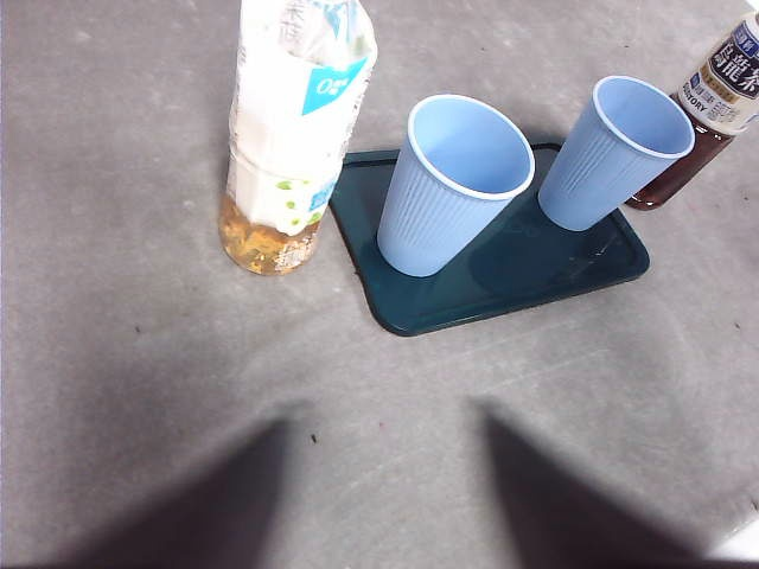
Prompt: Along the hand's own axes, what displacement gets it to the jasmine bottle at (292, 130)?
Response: Left by 1.8 in; up by 2.0 in; forward by 6.4 in.

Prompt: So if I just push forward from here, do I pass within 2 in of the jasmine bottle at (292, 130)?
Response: No.

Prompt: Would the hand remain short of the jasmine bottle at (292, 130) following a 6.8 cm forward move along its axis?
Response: Yes.

